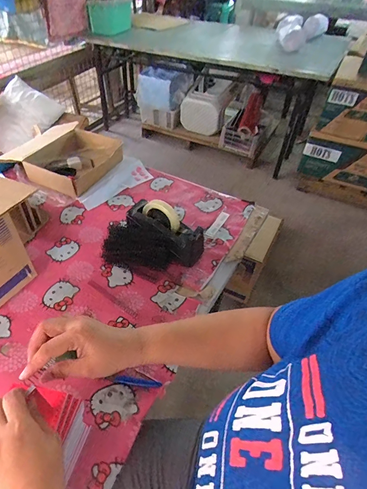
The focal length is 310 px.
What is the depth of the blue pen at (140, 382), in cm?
60.6
